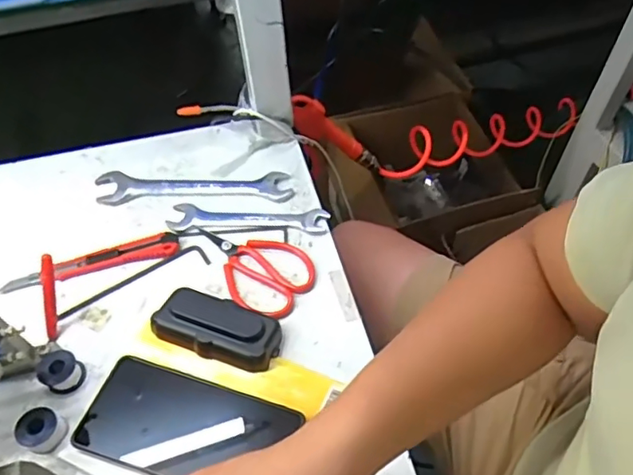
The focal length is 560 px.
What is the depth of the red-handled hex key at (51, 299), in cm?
50.2
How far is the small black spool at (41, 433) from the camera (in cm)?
43.5
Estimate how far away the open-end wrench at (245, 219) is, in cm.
57.4
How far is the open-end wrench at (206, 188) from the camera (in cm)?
59.5
